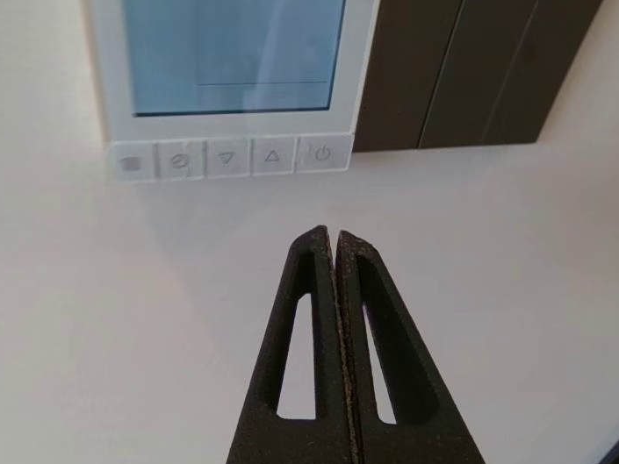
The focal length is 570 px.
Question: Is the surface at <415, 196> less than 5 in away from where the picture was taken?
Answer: no

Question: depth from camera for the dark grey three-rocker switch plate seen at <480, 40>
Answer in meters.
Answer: 0.208 m

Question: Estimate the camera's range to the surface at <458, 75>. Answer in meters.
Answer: 0.215 m

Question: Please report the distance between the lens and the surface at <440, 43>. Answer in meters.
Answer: 0.206 m

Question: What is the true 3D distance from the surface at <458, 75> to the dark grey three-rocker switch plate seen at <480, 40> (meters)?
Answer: 0.014 m

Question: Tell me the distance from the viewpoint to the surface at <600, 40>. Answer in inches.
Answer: 9.4 in

